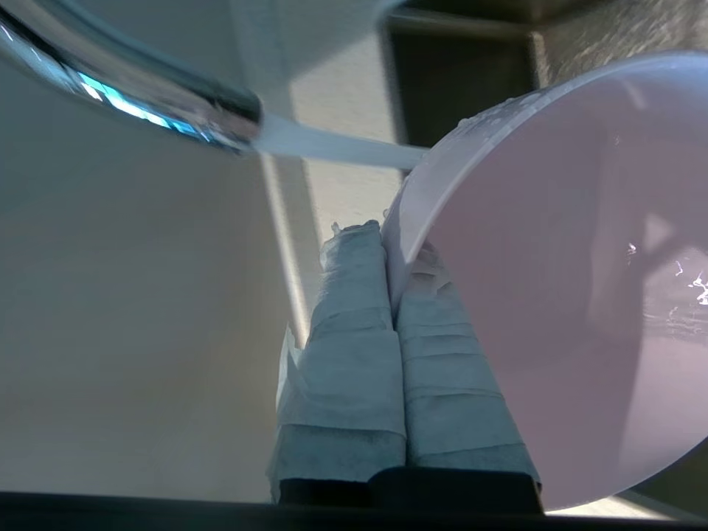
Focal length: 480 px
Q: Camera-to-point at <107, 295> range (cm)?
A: Its depth is about 46.0cm.
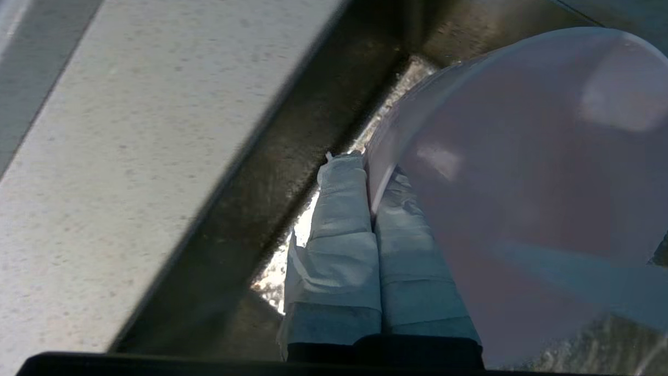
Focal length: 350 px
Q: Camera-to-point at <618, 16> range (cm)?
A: Its depth is about 20.2cm.
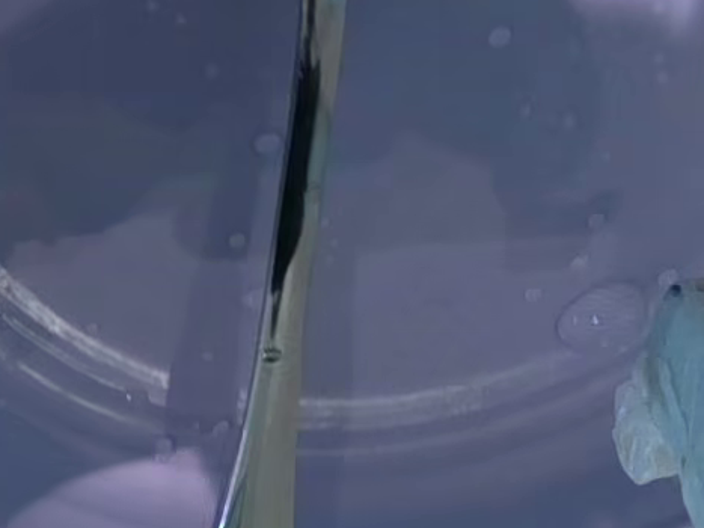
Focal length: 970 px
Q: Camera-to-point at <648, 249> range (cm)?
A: Its depth is about 16.5cm.
